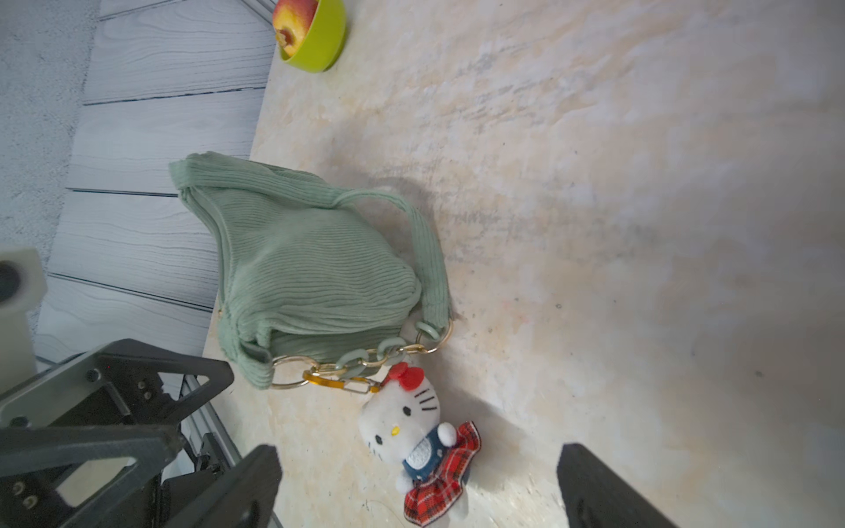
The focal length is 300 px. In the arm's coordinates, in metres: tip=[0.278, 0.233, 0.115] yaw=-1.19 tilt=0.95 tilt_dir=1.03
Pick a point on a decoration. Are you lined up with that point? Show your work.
Decoration: pixel (402, 420)
Spot straight below the gripper: (535, 409)
Gap right in the image ≈ -0.060 m
Gap up in the image ≈ -0.007 m
Image right, in the arm's axes = (cos(yaw), sin(yaw)) = (cos(-1.19), sin(-1.19)) = (0.372, -0.928)
Image up, in the arm's axes = (-sin(yaw), cos(yaw)) = (0.928, 0.372)
Move = gap right × image right + gap up × image up = -0.060 × (0.372, -0.928) + (-0.007) × (0.928, 0.372) = (-0.029, 0.053) m
Target = tip + move = (0.278, 0.233) + (-0.029, 0.053) = (0.249, 0.286) m
Distance to move = √((-0.029)² + 0.053²) = 0.060 m
Lined up (within 0.02 m)? 0.060 ≥ 0.02, so no
